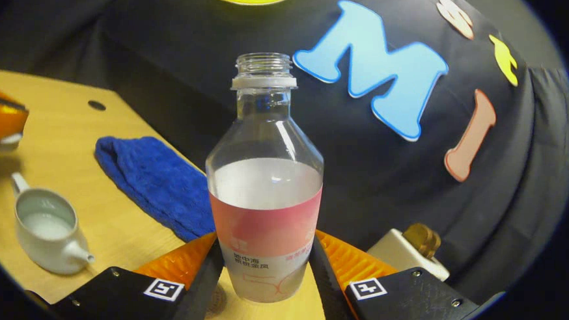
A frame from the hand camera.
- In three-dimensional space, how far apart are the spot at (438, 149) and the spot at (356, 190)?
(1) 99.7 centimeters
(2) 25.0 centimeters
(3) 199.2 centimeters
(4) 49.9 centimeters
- 2
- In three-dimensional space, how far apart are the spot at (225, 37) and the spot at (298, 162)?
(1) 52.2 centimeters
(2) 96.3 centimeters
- 1
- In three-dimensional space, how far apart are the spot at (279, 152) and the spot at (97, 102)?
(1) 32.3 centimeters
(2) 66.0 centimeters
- 2
